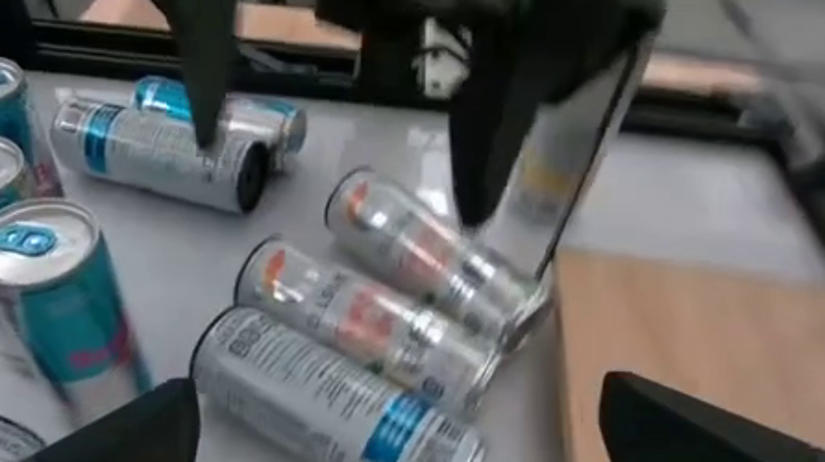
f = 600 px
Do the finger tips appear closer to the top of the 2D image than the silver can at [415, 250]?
no
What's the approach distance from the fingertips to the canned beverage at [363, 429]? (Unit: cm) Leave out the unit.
15.5
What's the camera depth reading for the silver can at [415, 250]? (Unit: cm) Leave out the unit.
38.0
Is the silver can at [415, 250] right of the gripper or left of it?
right
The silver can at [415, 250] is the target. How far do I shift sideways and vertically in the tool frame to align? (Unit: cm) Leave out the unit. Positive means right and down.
(3.5, 4.2)
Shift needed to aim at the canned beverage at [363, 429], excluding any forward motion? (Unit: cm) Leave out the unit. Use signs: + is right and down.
(-0.1, 10.0)
